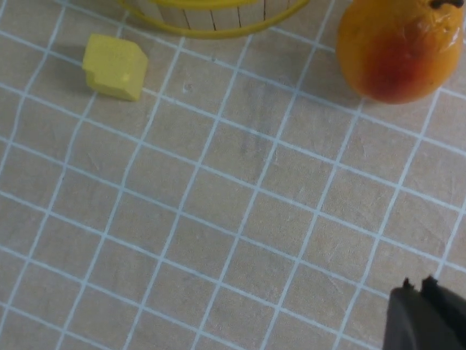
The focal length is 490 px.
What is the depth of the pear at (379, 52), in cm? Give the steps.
Real size: about 7.7 cm
Endpoints: (336, 52), (460, 52)
Size in pixels = 460 - 336 = 124 px
Depth = focal length * real size / size in pixels = 490 * 7.7 / 124 = 30.4 cm
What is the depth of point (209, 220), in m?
0.38
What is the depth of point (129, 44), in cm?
35.3
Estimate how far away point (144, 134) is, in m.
0.39
